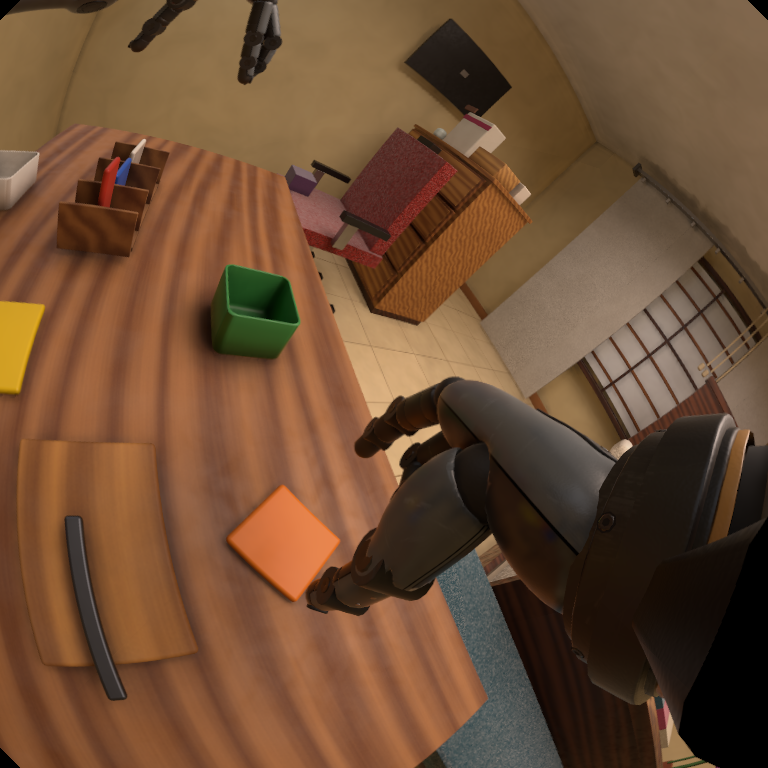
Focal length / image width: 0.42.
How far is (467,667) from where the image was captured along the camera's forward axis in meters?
0.244

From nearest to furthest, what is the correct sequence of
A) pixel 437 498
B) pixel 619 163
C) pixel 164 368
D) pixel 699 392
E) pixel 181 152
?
1. pixel 437 498
2. pixel 164 368
3. pixel 181 152
4. pixel 699 392
5. pixel 619 163

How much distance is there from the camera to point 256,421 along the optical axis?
0.286m

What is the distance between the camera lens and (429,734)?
0.558 feet

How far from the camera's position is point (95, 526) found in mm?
135

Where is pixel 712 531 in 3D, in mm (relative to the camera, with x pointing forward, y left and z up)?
(25, -48, -21)

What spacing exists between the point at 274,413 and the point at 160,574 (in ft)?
0.617

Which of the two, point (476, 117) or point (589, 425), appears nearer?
point (476, 117)

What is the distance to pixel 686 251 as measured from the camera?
193.3cm

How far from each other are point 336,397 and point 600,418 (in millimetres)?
3502

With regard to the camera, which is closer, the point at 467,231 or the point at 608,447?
the point at 467,231

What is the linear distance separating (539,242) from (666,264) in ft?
5.517

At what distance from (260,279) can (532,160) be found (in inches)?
161.50

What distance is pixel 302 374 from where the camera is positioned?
1.178ft

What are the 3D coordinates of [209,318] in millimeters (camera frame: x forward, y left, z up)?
(314, 194, 73)

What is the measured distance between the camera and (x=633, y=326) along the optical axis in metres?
2.596

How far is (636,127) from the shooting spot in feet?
5.536

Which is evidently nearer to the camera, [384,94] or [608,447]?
[384,94]

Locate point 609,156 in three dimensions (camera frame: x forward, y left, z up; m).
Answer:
(2.603, -2.880, 2.906)

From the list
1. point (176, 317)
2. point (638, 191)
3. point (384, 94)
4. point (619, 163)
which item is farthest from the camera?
point (619, 163)

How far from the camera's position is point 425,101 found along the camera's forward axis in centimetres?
204.5

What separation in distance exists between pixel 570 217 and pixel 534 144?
3.324ft

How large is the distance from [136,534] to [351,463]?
0.729 ft
